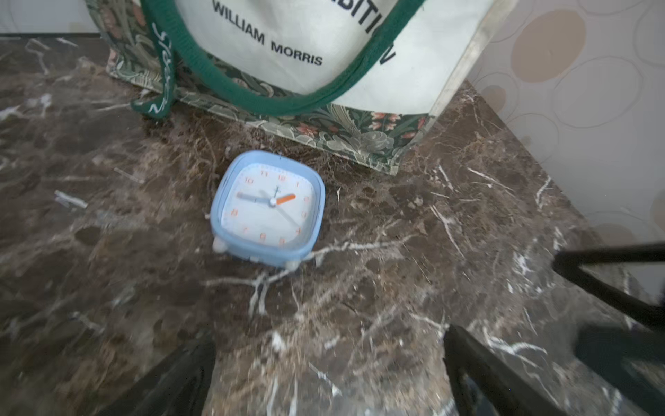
The clock at x=267, y=208 is at a depth of 21.1 centimeters.
Going straight from the bag at x=324, y=36 to the spot at pixel x=507, y=138 covers 43.8 centimeters.
The scene depth at the bag at x=324, y=36 is 15.1 centimeters.
Measured from the camera, the spot at pixel x=385, y=156 is 29.6 centimeters away.
Between the spot at pixel x=90, y=47 and the spot at pixel x=345, y=343, the one lying at greater depth is the spot at pixel x=90, y=47.
The distance from the camera to the spot at pixel x=428, y=237 is 28.1 centimeters.
Looking through the camera, the spot at pixel x=302, y=230 is about 20.8 centimeters away.
